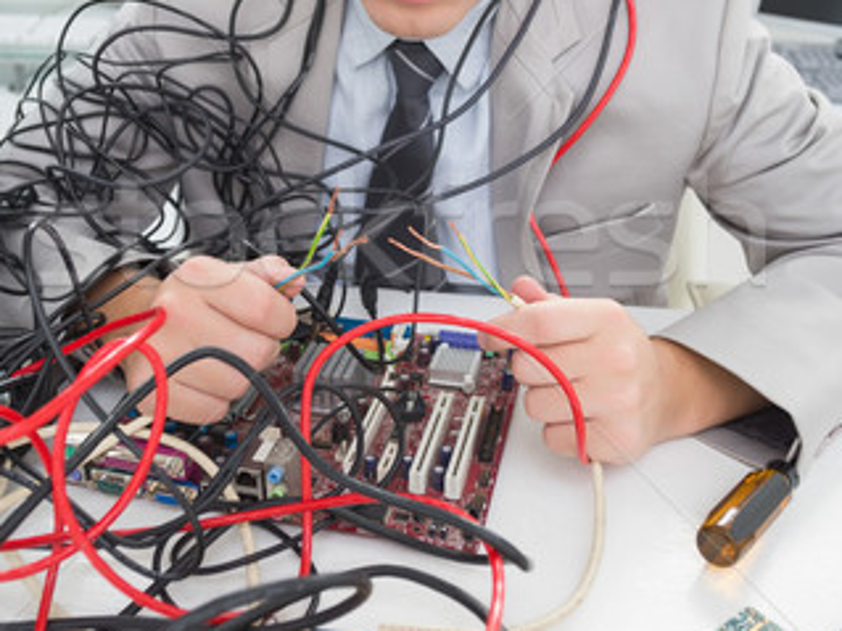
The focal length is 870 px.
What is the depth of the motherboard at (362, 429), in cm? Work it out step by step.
Edge pixels: (84, 467), (481, 544)
Real size ≈ 32.0 cm
Size in the image = sqrt((481 - 84)^2 + (544 - 467)^2) = 404 px
Distance from the camera = focal length * real size / size in the image = 870 * 32.0 / 404 = 68.9 cm
